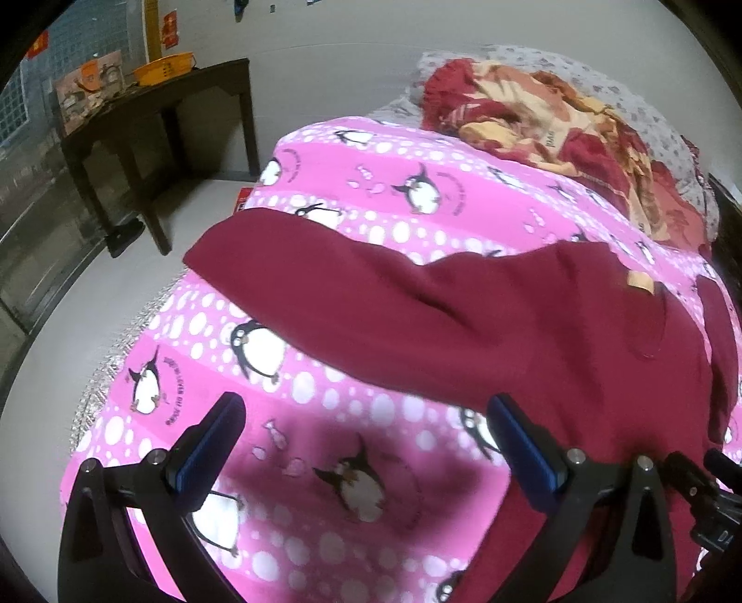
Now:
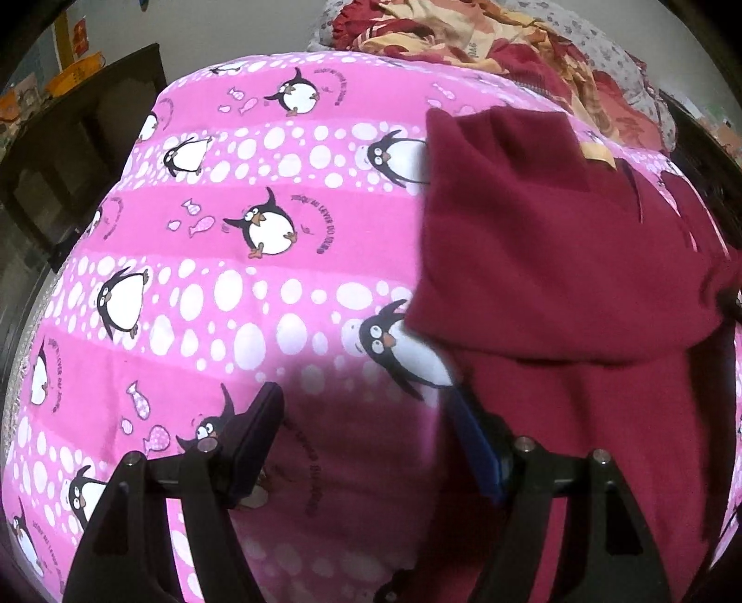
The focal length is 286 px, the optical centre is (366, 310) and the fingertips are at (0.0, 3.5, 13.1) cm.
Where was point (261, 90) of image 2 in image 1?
[389, 177]
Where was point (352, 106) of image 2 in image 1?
[467, 220]
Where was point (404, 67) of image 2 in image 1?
[508, 184]
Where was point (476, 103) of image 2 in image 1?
[559, 231]
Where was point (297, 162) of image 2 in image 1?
[420, 261]
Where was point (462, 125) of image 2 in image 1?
[546, 259]
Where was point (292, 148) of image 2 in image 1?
[417, 247]
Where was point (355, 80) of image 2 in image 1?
[470, 193]
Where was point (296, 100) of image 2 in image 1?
[420, 199]
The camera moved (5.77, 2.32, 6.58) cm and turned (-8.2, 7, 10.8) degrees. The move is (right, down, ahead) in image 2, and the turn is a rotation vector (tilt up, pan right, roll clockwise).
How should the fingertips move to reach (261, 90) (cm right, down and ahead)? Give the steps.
Match in image 1: (389, 177)
Lens distortion: too large to triangulate
Depth ≈ 19.1 cm
Right of the camera ≈ -9.6 cm
Down from the camera ≈ -20.3 cm
From the fingertips = (right, down, depth) - fingertips = (-9.6, -20.3, 19.1) - (0.0, 3.5, 13.1) = (-9.6, -23.8, 6.0) cm
Between the fingers? no
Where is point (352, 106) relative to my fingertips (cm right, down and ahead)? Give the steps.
Match in image 1: (467, 220)
Lens distortion: too large to triangulate
Depth ≈ 18.7 cm
Right of the camera ≈ -1.2 cm
Down from the camera ≈ -16.4 cm
From the fingertips = (right, down, depth) - fingertips = (-1.2, -16.4, 18.7) - (0.0, 3.5, 13.1) = (-1.2, -19.9, 5.6) cm
Between the fingers? no
